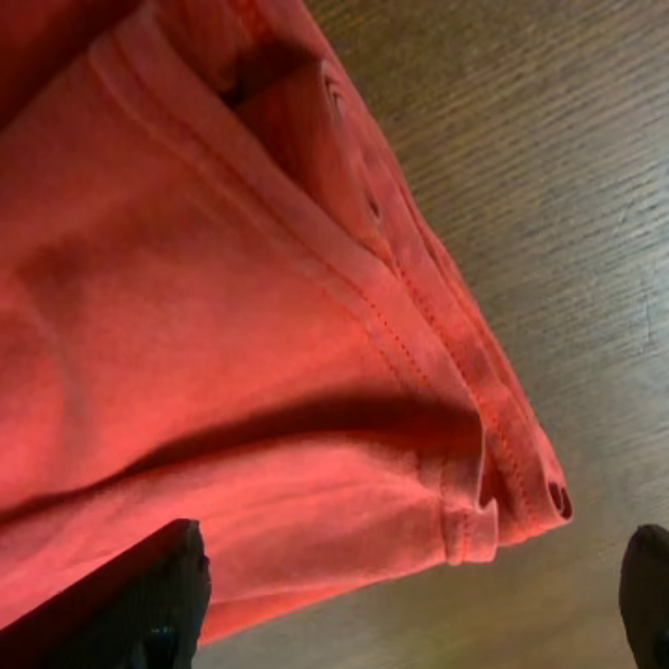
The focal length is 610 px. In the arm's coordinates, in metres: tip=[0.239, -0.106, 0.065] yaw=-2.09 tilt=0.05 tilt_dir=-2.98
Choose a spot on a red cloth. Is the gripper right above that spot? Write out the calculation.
Red cloth: at (157, 335)
Going straight down, the gripper lands at: (408, 345)
Error right in the picture ≈ -0.065 m
Error up in the picture ≈ 0.002 m
Picture right, in the arm's axes = (cos(yaw), sin(yaw)) = (cos(-2.09), sin(-2.09)) = (-0.496, -0.868)
Picture up, in the arm's axes = (-sin(yaw), cos(yaw)) = (0.868, -0.496)
Move = error right * picture right + error up * picture up = -0.065 * (-0.496, -0.868) + 0.002 * (0.868, -0.496) = (0.034, 0.055) m
New position = tip + move = (0.239, -0.106) + (0.034, 0.055) = (0.273, -0.051) m
Distance to move = sqrt(0.034^2 + 0.055^2) = 0.065 m
Lined up (within 0.02 m)? 0.065 >= 0.02, so no
